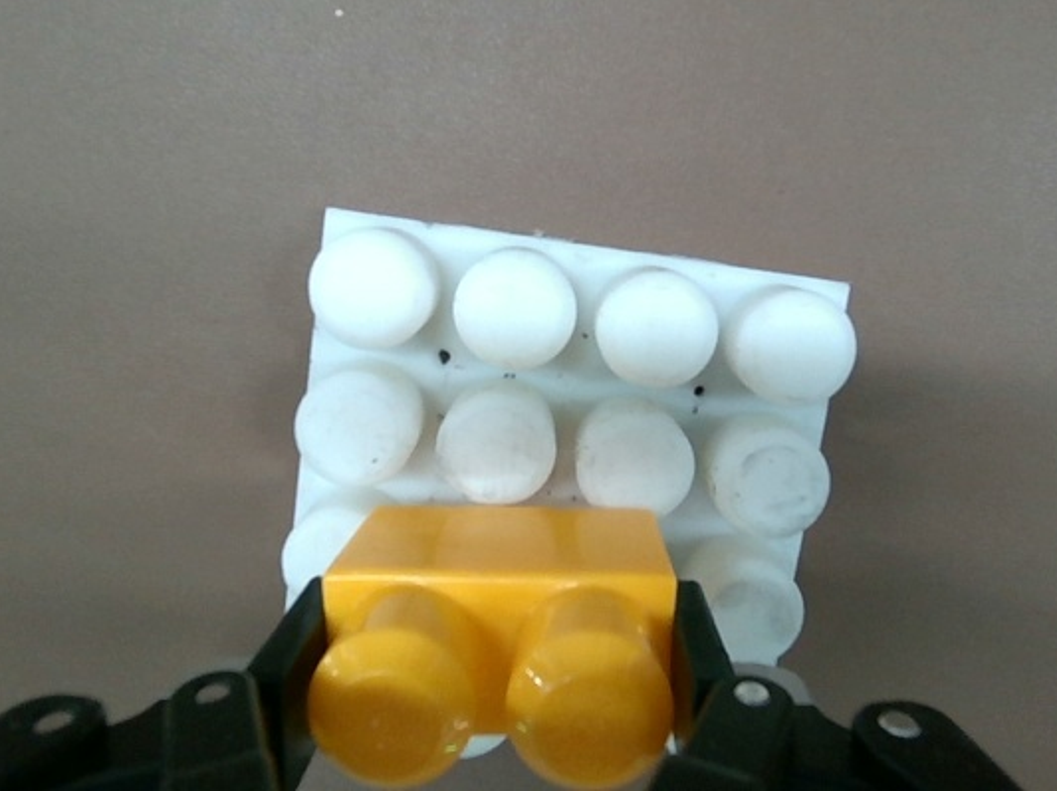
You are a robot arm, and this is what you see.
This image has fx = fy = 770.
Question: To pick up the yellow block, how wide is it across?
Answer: 5.7 centimetres

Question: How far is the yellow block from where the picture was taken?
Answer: 13.4 centimetres

